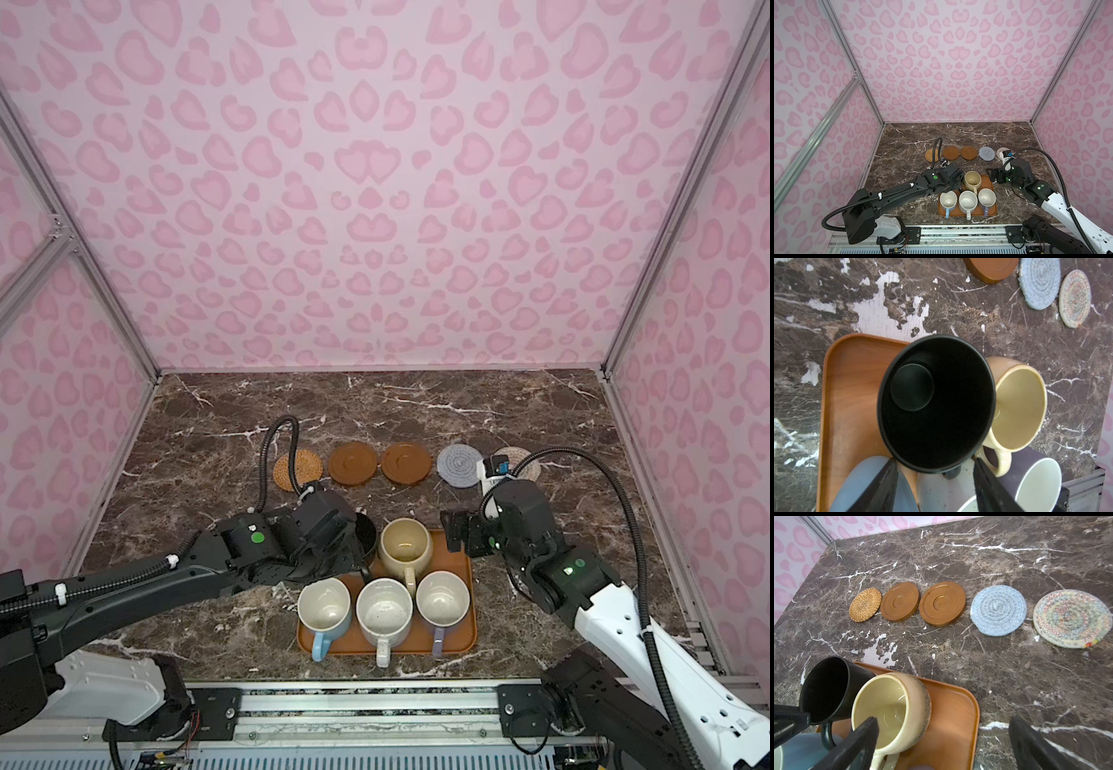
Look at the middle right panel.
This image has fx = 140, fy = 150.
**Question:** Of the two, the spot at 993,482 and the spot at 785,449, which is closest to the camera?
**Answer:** The spot at 993,482

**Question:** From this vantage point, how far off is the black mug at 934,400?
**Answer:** 7.2 inches

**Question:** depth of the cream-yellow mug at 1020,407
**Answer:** 7.2 inches

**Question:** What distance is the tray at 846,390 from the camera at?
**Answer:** 6.1 inches

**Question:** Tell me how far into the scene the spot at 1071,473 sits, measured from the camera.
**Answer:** 15.8 inches

